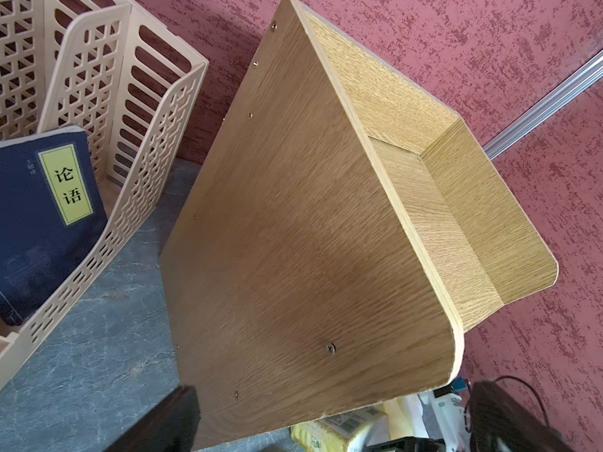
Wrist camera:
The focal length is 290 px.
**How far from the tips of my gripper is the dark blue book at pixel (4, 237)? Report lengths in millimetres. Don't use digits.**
three hundred seventy-nine millimetres

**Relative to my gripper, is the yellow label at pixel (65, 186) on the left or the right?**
left

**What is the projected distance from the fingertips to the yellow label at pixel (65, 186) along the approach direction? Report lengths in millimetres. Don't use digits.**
two hundred forty-one millimetres

